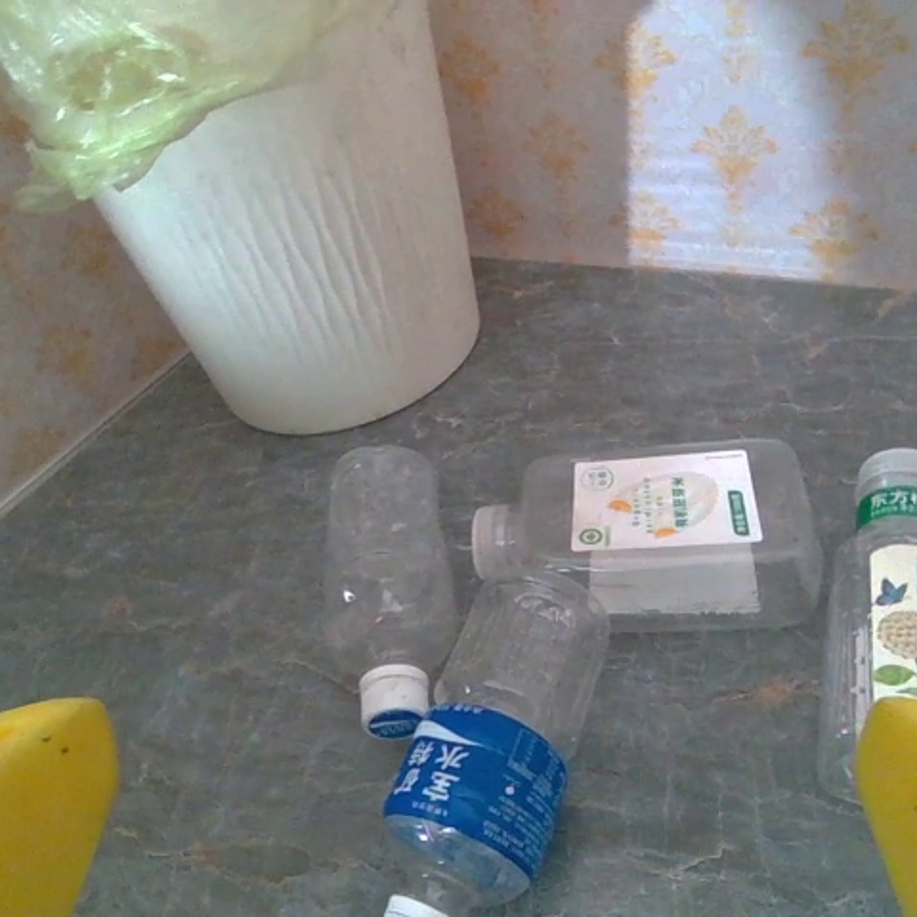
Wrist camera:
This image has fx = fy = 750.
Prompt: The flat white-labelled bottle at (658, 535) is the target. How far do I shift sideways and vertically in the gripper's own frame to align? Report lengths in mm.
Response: You'd move 81mm to the right and 115mm down.

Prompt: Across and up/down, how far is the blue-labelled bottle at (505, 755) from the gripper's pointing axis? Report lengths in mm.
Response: You'd move 8mm to the right and 150mm down.

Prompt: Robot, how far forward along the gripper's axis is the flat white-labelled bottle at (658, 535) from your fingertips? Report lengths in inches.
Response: Looks like 9.0in.

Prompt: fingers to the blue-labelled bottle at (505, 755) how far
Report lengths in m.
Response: I'd put it at 0.199m.

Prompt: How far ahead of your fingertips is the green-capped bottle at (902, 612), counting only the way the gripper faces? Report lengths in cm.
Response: Approx. 16.1cm.

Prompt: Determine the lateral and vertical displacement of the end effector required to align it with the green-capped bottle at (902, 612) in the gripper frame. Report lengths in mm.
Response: It's 161mm to the right and 108mm down.

